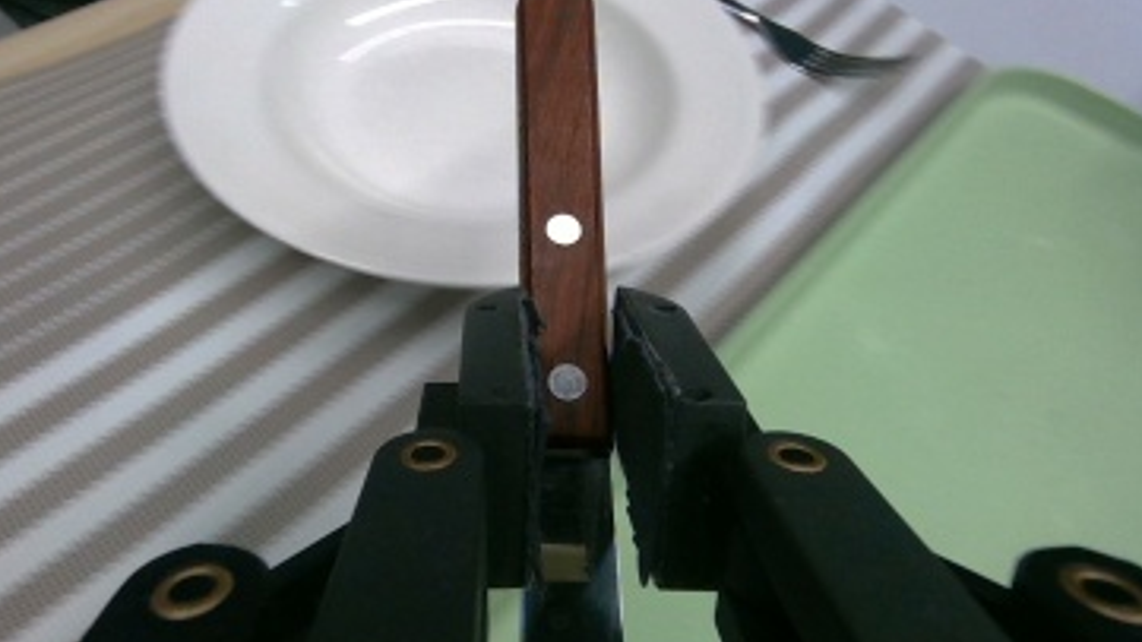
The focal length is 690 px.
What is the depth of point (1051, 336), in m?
0.239
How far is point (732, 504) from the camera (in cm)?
7.5
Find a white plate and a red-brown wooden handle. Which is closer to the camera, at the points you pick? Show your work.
White plate: at (340, 71), depth ≈ 27.6 cm
Red-brown wooden handle: at (561, 270), depth ≈ 10.1 cm
Depths: 10.1 < 27.6
Closer: red-brown wooden handle
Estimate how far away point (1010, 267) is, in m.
0.255
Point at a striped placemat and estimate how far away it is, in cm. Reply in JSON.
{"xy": [131, 384], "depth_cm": 20.5}
